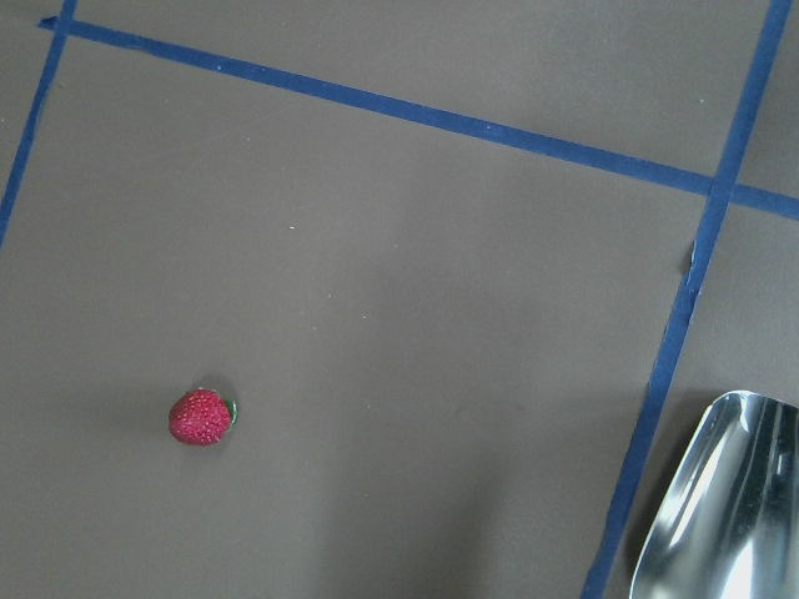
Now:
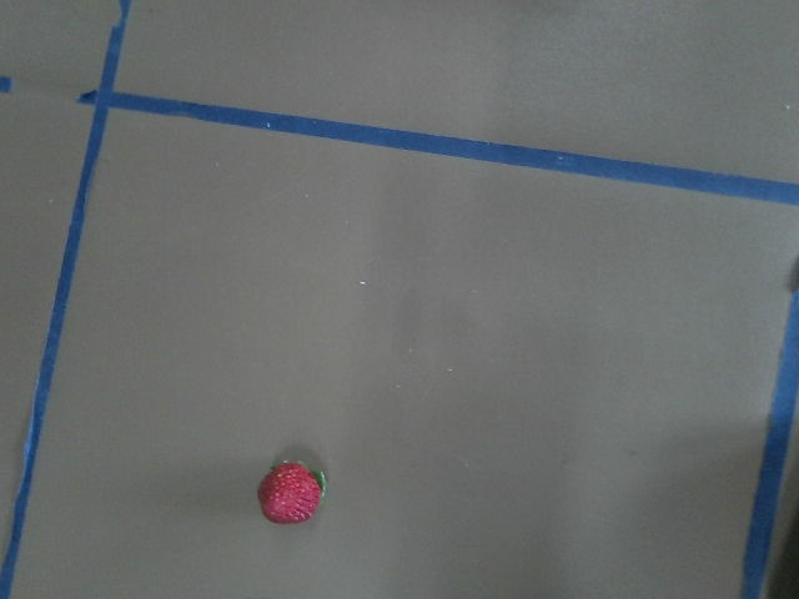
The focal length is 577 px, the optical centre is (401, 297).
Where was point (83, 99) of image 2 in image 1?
[43, 24]
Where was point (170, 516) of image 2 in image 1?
[88, 432]
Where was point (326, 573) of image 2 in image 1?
[230, 497]
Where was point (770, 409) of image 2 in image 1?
[650, 380]
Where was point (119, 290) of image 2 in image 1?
[60, 212]
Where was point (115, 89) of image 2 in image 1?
[75, 17]
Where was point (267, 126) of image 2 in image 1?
[218, 69]
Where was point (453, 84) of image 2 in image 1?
[397, 46]
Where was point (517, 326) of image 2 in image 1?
[431, 282]
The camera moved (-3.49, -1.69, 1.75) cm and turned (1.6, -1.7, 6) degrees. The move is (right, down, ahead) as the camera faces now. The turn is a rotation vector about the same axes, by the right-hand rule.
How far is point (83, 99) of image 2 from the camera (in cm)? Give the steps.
Match in image 1: (43, 24)
Lens distortion: small
With the camera's turn undone = (43, 24) rotated by (-1.6, 1.7, -6) degrees = (45, 85)
Disparity in x = 45 - 83 = -38 px
Pixels from centre = 45 - 401 = -356 px
Depth = (focal length * move right - pixels from centre * move ahead) / disparity = (577 * (-3.49) - (-356) * 1.75) / (-38) = (-2013.73 - (-623)) / (-38) = -1390.73 / (-38) = 36.6 cm
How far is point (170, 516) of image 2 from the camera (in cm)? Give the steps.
Match in image 1: (88, 432)
Lens distortion: small
With the camera's turn undone = (88, 432) rotated by (-1.6, 1.7, -6) degrees = (124, 478)
Disparity in x = 124 - 170 = -46 px
Pixels from centre = 124 - 401 = -277 px
Depth = (focal length * move right - pixels from centre * move ahead) / disparity = (577 * (-3.49) - (-277) * 1.75) / (-46) = (-2013.73 - (-484.75)) / (-46) = -1528.98 / (-46) = 33.2 cm
